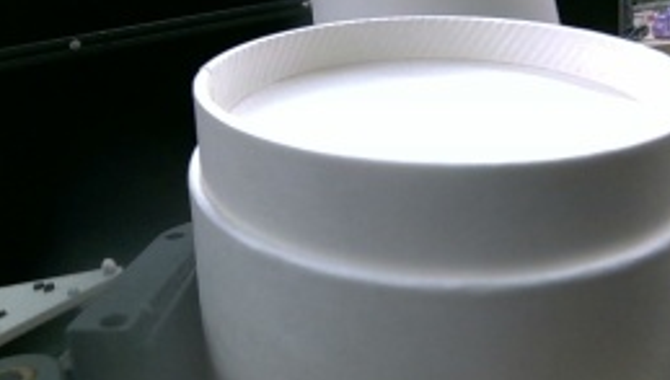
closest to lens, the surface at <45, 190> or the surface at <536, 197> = surface at <536, 197>
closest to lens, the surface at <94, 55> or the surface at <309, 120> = surface at <309, 120>
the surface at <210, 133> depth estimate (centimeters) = 6
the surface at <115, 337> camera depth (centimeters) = 7
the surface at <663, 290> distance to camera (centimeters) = 6
